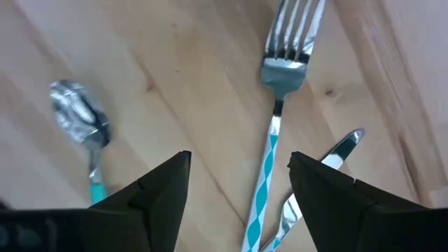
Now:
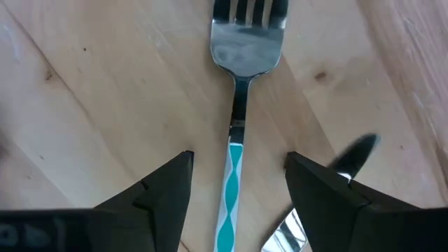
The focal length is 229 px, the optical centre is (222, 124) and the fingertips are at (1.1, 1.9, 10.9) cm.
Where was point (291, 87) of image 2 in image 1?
[310, 99]
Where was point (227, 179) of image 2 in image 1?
[264, 156]
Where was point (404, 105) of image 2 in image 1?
[381, 112]
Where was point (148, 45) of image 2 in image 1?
[220, 69]
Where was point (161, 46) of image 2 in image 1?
[228, 70]
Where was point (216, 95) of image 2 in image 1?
[262, 103]
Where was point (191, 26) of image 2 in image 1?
[249, 60]
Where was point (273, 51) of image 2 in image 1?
[300, 78]
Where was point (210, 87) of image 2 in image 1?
[258, 98]
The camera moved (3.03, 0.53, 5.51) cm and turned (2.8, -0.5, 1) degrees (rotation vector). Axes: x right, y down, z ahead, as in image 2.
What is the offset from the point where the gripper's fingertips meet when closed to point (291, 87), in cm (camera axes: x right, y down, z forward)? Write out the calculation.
Match in image 1: (310, 99)
Lens distortion: small
Corrected for the turn = (310, 99) rotated by (-2.8, 0.5, -1) degrees = (312, 109)
Shift in y = 109 - 87 = 22 px
Pixels from centre = 109 - 124 = -15 px
Depth = (focal length * move down - pixels from centre * move ahead) / shift = (229 * 0.53 - (-15) * 5.51) / 22 = (121.37 - (-82.65)) / 22 = 204.02 / 22 = 9.3 cm
Right of the camera = (x - centre x) * depth / focal length = (291 - 222) * 9.3 / 229 = 2.8 cm
Down from the camera = (y - centre y) * depth / focal length = (87 - 124) * 9.3 / 229 = -1.5 cm
From the fingertips = (right, down, depth) - fingertips = (2.8, -1.5, 9.3) - (1.1, 1.9, 10.9) = (1.7, -3.4, -1.6) cm
Between the fingers? no
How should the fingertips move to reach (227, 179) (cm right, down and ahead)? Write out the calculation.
Match in image 1: (264, 156)
Lens distortion: small
Corrected for the turn = (264, 156) rotated by (-2.8, 0.5, -1) degrees = (267, 167)
Shift in x = 267 - 227 = 40 px
Pixels from centre = 267 - 222 = 45 px
Depth = (focal length * move right - pixels from centre * move ahead) / shift = (229 * 3.03 - 45 * 5.51) / 40 = (693.87 - 247.95) / 40 = 445.92 / 40 = 11.1 cm
Right of the camera = (x - centre x) * depth / focal length = (227 - 222) * 11.1 / 229 = 0.2 cm
Down from the camera = (y - centre y) * depth / focal length = (179 - 124) * 11.1 / 229 = 2.7 cm
From the fingertips = (right, down, depth) - fingertips = (0.2, 2.7, 11.1) - (1.1, 1.9, 10.9) = (-0.9, 0.8, 0.2) cm
Between the fingers? yes
